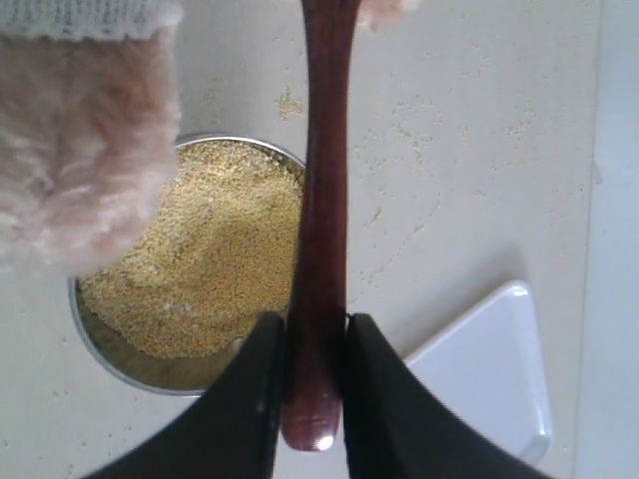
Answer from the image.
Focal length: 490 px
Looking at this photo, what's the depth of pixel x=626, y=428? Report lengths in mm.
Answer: 553 millimetres.
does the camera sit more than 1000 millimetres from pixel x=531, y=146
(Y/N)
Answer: N.
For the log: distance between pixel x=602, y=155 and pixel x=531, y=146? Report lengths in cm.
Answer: 9.6 centimetres.
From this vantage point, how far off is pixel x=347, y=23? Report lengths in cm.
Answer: 10.7 centimetres.
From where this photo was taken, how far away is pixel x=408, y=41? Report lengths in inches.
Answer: 13.8 inches.
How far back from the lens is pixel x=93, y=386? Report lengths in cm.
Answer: 29.7 centimetres.
